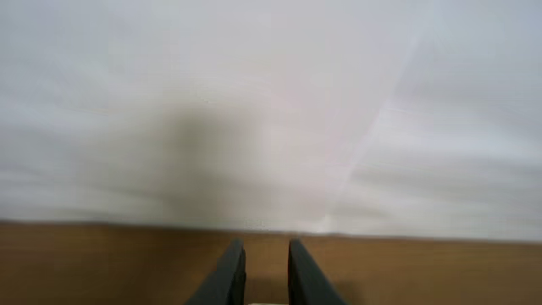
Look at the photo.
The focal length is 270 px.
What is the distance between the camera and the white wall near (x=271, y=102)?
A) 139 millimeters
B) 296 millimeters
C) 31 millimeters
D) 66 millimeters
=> B
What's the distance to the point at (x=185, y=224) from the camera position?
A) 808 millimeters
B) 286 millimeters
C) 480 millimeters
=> C
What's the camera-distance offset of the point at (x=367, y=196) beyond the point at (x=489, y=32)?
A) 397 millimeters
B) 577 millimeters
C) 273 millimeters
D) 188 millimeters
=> D
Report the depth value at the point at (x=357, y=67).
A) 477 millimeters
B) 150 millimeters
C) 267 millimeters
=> C
